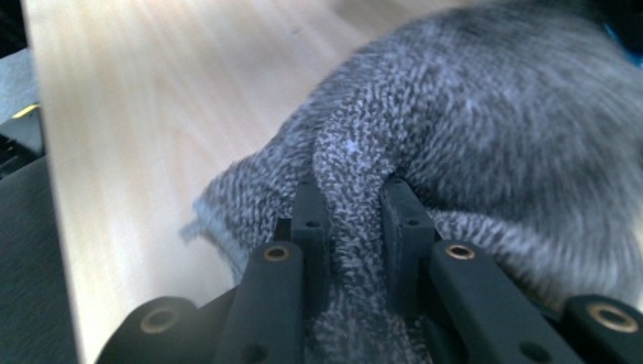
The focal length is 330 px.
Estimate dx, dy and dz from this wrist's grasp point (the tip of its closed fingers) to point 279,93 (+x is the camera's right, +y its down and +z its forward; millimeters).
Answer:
(-29, -50, 48)

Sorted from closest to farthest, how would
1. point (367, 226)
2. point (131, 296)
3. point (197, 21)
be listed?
point (367, 226)
point (131, 296)
point (197, 21)

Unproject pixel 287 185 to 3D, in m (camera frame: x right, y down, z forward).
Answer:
(-0.010, 0.001, 0.103)

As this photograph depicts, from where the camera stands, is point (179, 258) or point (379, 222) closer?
point (379, 222)

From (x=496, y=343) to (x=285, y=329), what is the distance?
0.03 metres

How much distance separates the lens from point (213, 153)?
0.15m

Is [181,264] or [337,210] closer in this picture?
[337,210]

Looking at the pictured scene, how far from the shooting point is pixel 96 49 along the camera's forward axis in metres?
0.21

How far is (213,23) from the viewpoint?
19.4cm

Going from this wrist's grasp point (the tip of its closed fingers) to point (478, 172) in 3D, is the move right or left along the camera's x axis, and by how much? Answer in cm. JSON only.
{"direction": "right", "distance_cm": 3.6}

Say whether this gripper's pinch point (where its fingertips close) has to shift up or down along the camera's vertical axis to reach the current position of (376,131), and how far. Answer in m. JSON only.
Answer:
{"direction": "up", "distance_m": 0.021}

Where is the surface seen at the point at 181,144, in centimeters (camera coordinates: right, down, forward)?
(-6.9, -1.8, 16.2)

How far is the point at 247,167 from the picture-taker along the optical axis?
0.11m

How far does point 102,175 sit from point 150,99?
48 millimetres

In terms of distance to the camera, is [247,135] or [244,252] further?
[247,135]

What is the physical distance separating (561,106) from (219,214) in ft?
0.36

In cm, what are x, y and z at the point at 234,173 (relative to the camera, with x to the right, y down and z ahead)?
(-2.9, -0.3, 11.1)

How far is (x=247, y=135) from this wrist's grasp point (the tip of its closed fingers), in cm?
6.7

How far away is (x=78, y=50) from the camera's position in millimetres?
217

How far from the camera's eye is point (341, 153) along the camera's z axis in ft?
0.30

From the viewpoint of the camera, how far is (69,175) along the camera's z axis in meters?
0.17

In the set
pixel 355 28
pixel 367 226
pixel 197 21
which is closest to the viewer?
pixel 367 226

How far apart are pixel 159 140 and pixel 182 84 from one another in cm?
3.5

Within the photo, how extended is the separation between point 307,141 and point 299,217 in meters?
0.04

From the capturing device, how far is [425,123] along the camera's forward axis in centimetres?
9.5

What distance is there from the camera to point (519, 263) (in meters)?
0.08
